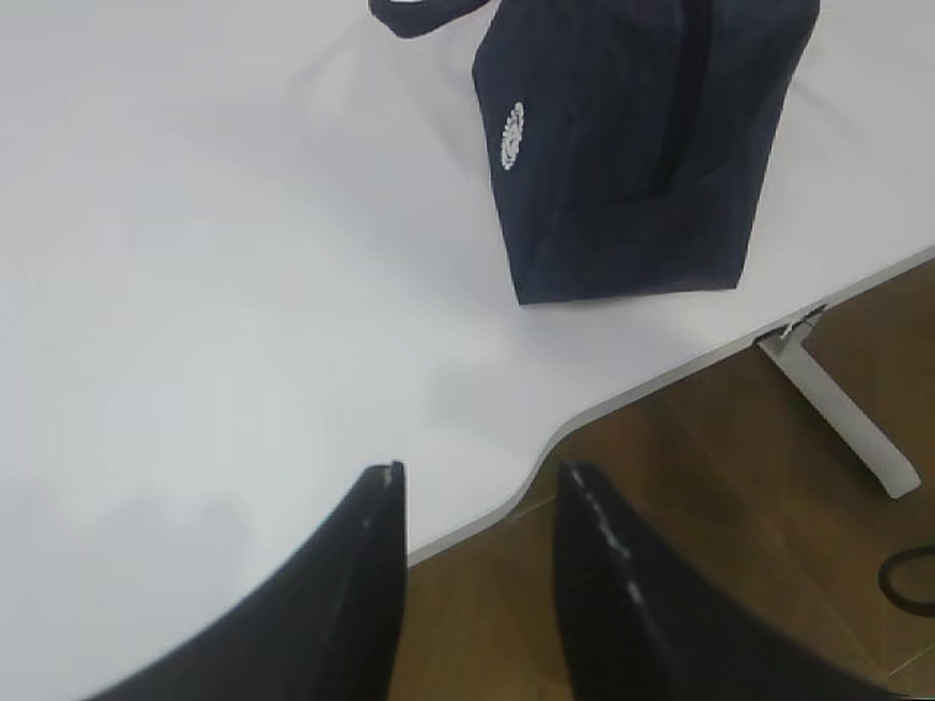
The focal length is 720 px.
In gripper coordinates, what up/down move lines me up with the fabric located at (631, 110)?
5.3 cm up
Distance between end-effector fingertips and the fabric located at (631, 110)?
22.6 cm
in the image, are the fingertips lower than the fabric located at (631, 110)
yes
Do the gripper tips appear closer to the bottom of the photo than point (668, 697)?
no
